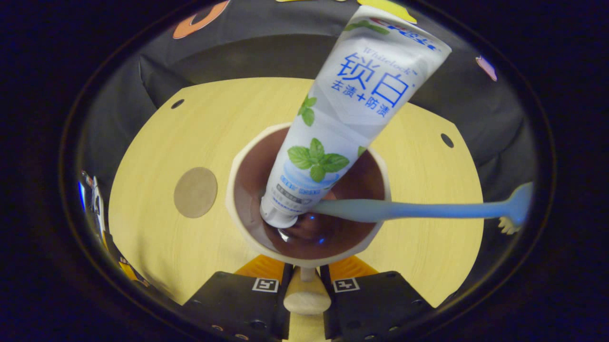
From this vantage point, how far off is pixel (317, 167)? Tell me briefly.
60 mm.
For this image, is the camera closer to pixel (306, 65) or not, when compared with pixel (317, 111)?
no
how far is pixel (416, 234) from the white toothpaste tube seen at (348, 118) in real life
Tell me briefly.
approx 196 mm
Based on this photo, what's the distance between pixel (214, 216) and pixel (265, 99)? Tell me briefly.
Roughly 230 mm in a straight line.
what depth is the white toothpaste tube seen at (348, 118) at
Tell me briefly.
47 mm or so.
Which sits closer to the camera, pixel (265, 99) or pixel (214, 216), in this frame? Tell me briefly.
Pixel (214, 216) is the nearer one.
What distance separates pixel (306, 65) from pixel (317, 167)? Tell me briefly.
It's about 379 mm.
